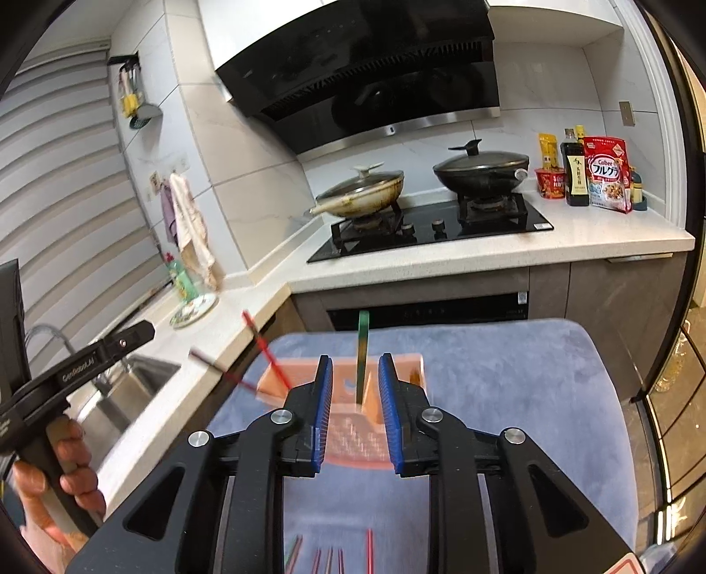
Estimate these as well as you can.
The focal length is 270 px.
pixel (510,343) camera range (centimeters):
41.7
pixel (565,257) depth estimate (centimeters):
50.7
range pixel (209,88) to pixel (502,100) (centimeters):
110.8
